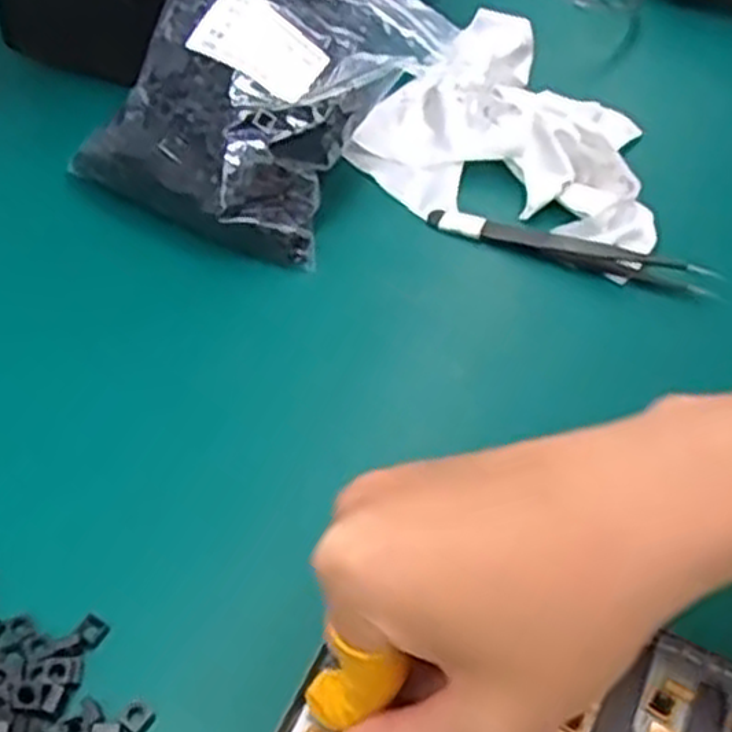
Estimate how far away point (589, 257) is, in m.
0.432
